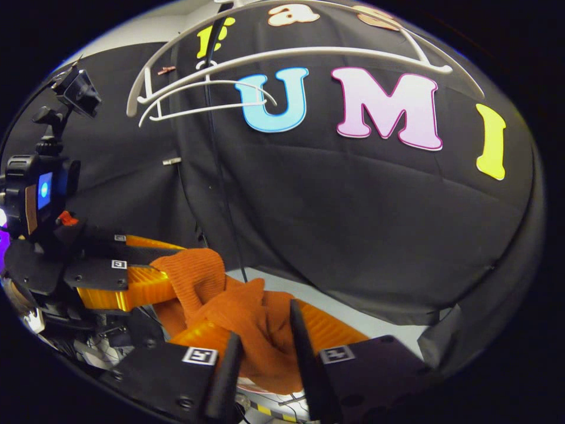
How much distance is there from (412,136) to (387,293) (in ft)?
2.712

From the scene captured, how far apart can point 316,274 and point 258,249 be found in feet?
1.269

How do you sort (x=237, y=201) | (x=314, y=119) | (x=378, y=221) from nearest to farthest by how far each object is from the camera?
(x=314, y=119) → (x=378, y=221) → (x=237, y=201)

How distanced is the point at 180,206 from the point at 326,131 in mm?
929

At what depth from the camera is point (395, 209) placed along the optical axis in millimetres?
597

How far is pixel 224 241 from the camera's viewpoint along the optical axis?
117.7cm

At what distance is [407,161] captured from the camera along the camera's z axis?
49.1cm

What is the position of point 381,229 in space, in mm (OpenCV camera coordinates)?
(387, 76, 664)

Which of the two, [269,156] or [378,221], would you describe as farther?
[269,156]

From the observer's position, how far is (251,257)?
1.204 m

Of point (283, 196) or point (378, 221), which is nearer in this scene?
point (378, 221)

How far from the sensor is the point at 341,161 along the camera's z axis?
61.5 cm

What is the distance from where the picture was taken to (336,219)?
2.447 ft

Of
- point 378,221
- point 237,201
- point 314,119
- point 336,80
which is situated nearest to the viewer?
point 336,80

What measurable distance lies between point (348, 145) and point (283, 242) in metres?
0.630

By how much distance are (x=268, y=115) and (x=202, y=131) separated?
403 millimetres

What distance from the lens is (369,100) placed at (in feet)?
1.460

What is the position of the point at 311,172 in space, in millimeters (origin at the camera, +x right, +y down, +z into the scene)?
(112, -170, 694)

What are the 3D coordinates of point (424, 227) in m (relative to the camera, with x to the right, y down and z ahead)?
(0.531, 0.058, 0.556)

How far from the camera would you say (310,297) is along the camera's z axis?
3.370ft

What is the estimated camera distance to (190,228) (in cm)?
112.0

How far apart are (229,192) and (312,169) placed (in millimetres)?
494

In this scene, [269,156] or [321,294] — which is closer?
[269,156]
